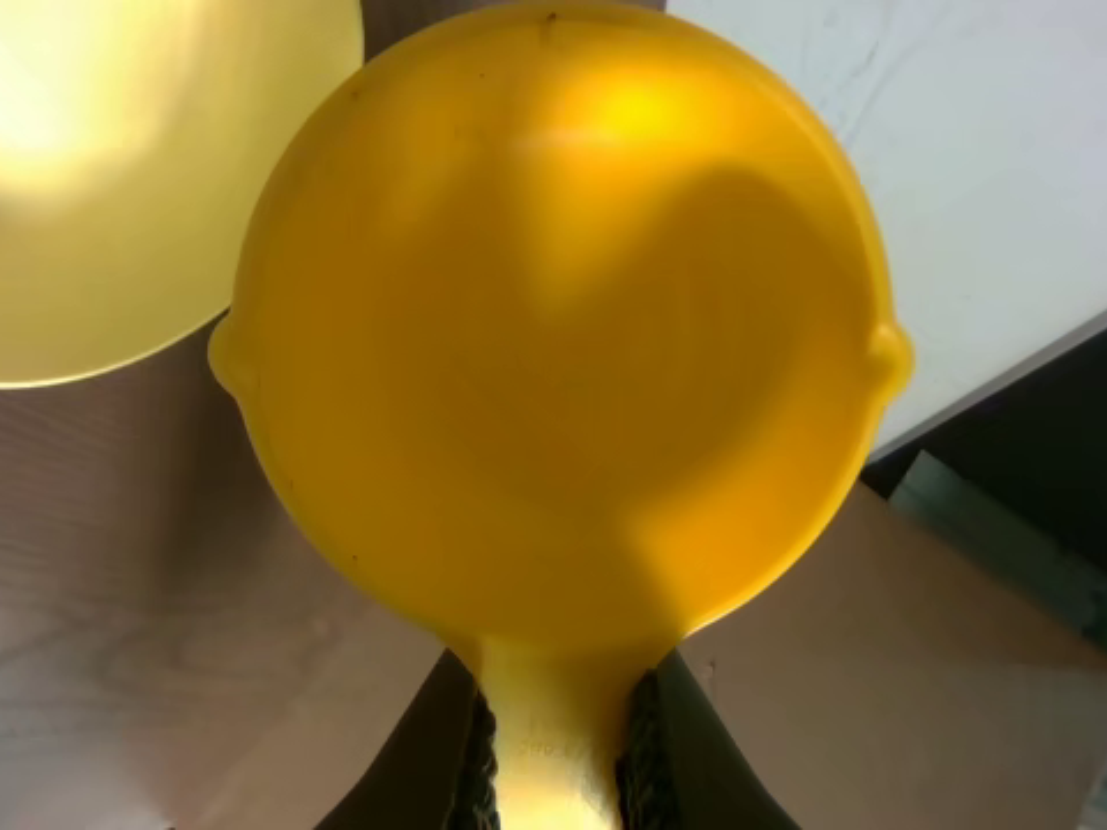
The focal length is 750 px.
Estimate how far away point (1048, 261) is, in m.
0.48
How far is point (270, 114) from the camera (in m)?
0.19
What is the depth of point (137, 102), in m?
0.19
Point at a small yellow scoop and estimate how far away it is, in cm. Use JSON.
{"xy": [566, 346], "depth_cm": 10.0}
